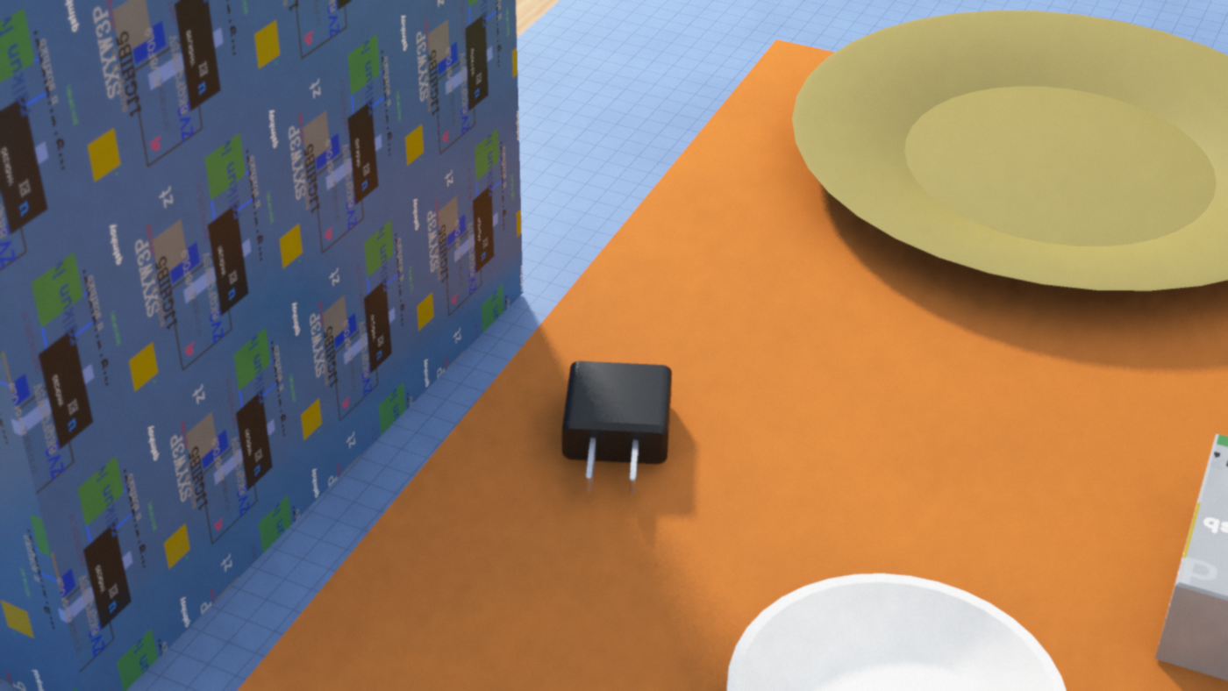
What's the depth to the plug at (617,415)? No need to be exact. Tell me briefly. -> Approximately 21 in.
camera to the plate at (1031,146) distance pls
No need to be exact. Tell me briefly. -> The depth is 27 in.
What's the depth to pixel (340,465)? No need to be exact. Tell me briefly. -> 21 in from the camera.
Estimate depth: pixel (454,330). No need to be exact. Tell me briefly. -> Somewhere near 23 in.
